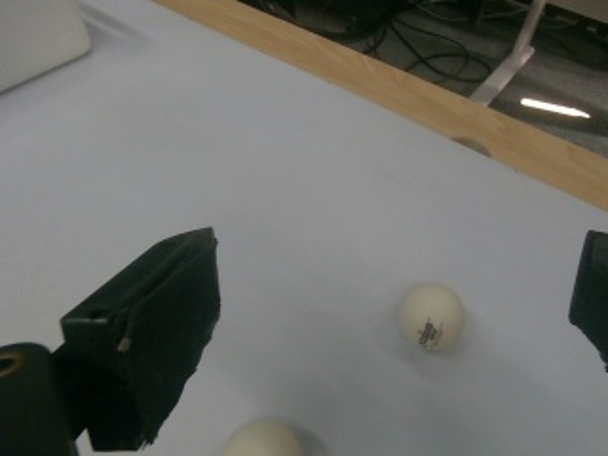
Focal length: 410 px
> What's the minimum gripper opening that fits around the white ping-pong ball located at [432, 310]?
About 1.5in
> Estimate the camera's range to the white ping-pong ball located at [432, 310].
About 9.3in
